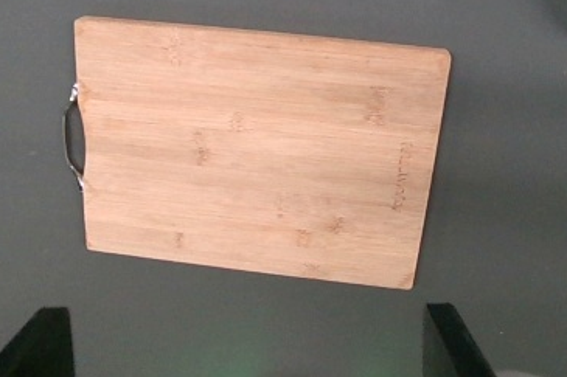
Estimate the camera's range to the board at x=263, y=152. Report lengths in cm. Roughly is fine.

55 cm

